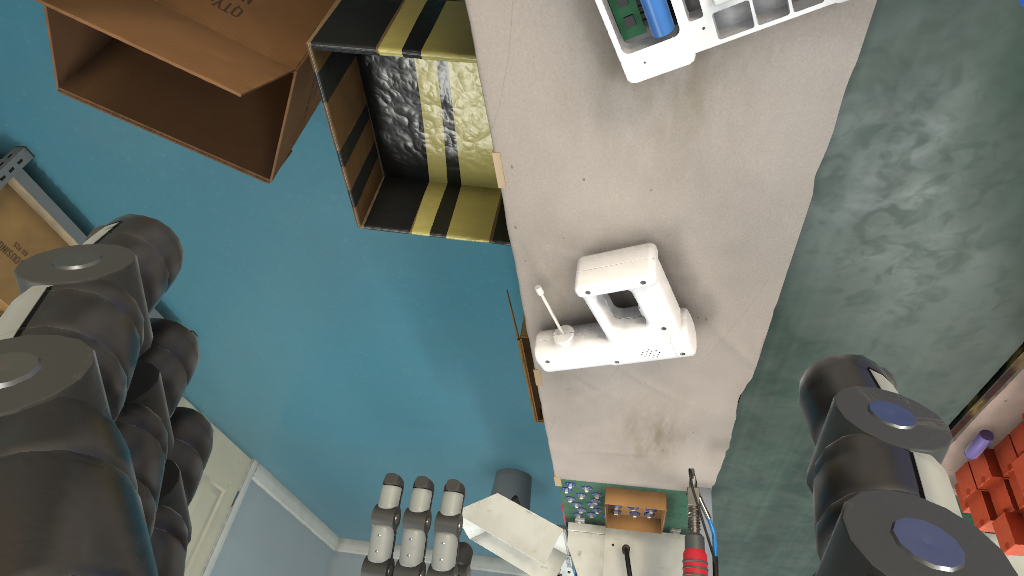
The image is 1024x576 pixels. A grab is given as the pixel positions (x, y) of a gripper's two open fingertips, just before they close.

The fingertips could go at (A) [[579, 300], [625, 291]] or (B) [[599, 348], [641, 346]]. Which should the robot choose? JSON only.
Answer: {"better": "A", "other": "finger_hits_object"}

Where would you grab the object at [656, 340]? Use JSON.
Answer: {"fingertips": [[581, 299], [625, 295]]}

